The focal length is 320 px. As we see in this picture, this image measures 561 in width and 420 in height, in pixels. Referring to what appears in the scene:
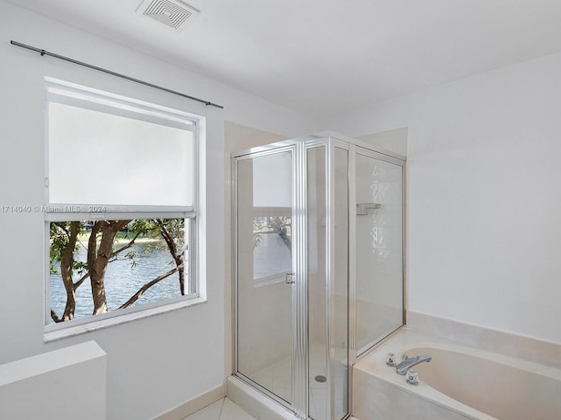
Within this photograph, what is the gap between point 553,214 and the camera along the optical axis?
192 cm

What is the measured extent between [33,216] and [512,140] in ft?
9.18

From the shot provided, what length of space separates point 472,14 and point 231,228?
1.89 metres

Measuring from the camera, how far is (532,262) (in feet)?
6.54

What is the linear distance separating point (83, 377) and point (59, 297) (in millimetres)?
815

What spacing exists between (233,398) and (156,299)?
911mm

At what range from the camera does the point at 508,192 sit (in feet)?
6.82

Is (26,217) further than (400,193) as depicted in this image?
No

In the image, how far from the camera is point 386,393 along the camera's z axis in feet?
5.98

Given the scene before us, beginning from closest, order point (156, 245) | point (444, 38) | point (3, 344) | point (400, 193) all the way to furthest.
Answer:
point (3, 344)
point (444, 38)
point (156, 245)
point (400, 193)

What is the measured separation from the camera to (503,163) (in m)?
2.10

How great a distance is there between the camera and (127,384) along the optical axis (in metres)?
1.84

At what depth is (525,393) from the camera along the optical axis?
190cm

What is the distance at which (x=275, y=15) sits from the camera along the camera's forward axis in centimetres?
157

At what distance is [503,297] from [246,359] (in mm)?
1809

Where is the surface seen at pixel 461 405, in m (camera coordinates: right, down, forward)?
(0.92, 1.00, 1.61)

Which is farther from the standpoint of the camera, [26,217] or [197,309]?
[197,309]

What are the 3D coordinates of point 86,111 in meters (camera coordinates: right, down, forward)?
(-1.08, -0.55, 1.77)

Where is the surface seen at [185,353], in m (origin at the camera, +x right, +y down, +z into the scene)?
(-0.63, 0.95, 2.11)

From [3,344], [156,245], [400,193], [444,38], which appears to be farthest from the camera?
[400,193]

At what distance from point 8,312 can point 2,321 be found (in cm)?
4

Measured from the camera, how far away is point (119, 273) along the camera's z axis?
6.38 feet

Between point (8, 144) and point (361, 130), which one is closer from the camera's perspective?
point (8, 144)
